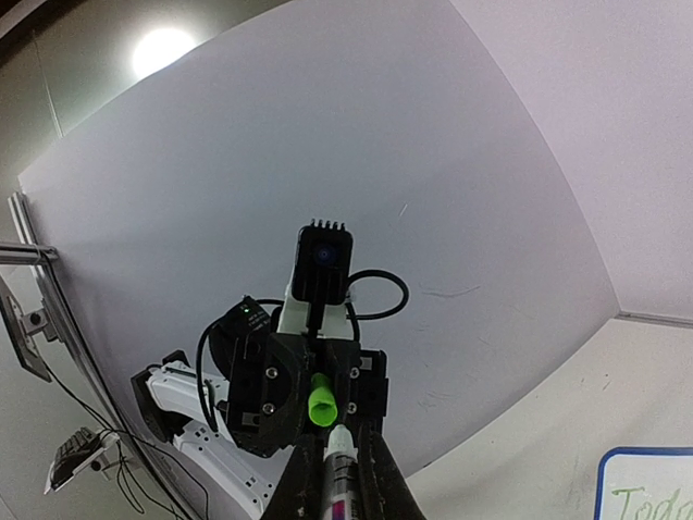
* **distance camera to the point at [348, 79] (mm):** 683
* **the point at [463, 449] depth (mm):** 637
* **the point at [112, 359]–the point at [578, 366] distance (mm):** 941
